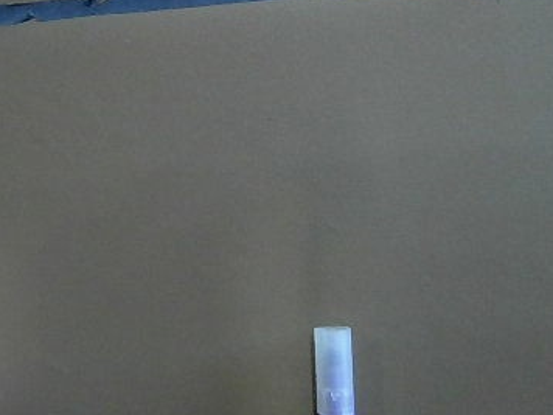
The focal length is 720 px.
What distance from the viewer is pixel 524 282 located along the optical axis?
326 millimetres

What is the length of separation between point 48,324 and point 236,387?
0.290 feet

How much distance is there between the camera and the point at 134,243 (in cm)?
32.2

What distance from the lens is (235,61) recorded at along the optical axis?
326 millimetres

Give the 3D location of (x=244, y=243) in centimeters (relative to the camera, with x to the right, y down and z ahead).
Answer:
(-1.4, 1.6, 32.3)

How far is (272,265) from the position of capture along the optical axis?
0.323 m

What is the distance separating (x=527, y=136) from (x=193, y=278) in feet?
0.526

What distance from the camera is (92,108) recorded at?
0.323 metres

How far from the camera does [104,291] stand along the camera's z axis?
12.61 inches

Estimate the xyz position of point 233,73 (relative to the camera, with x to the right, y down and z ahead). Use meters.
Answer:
(-0.019, -0.061, 0.326)

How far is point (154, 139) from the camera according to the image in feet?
1.061

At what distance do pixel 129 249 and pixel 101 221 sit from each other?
0.71 inches

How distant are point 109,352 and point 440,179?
0.542 feet

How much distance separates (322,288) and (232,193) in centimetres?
5.7

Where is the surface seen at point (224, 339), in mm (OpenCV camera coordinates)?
(-23, 58, 321)

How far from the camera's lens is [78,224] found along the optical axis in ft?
1.054

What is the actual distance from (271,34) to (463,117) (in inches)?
3.68

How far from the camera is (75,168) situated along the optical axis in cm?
32.2
